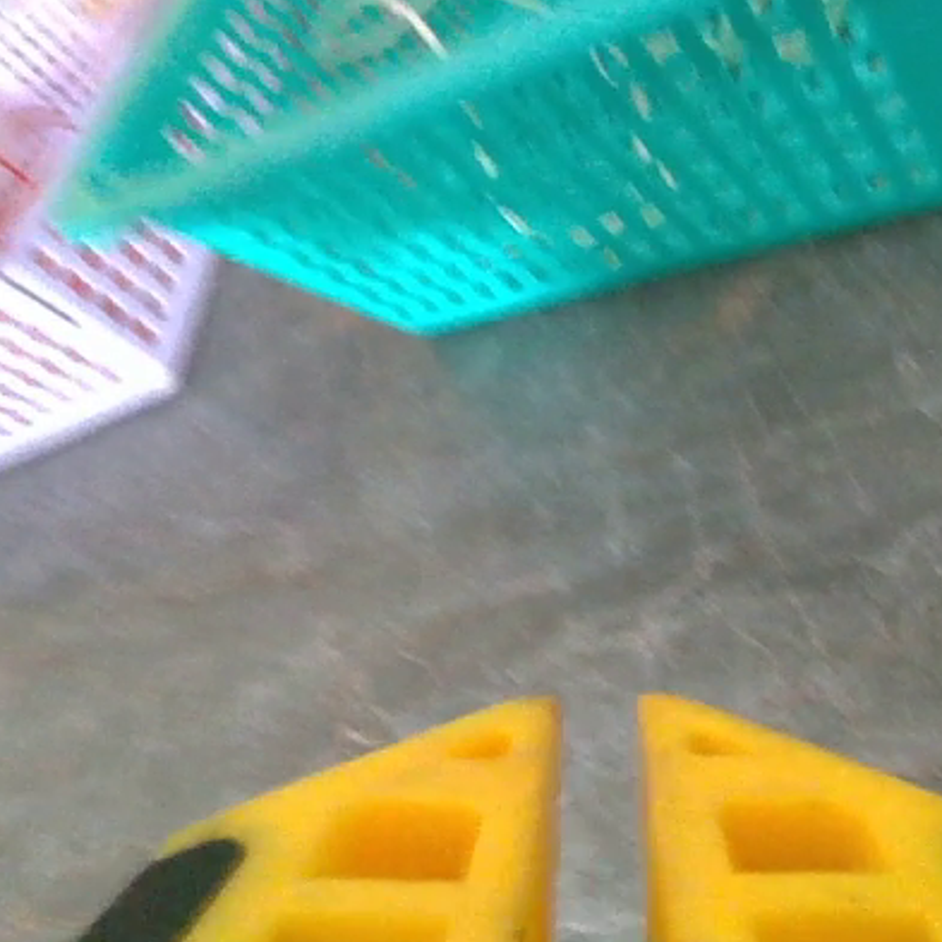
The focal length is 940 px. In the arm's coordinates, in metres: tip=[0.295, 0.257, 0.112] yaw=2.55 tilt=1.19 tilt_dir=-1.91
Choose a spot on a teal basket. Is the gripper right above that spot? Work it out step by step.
Teal basket: at (480, 73)
Going straight down, the gripper lands at: (904, 895)
Error right in the picture ≈ -0.018 m
Error up in the picture ≈ 0.115 m
Picture right, in the arm's axes = (cos(yaw), sin(yaw)) = (cos(2.55), sin(2.55)) = (-0.830, 0.558)
Picture up, in the arm's axes = (-sin(yaw), cos(yaw)) = (-0.558, -0.830)
Move = error right * picture right + error up * picture up = -0.018 * (-0.830, 0.558) + 0.115 * (-0.558, -0.830) = (-0.049, -0.105) m
Goal = tip + move = (0.295, 0.257) + (-0.049, -0.105) = (0.246, 0.152) m
Distance to move = sqrt((-0.049)^2 + (-0.105)^2) = 0.116 m
Lined up (within 0.02 m)? 0.116 >= 0.02, so no
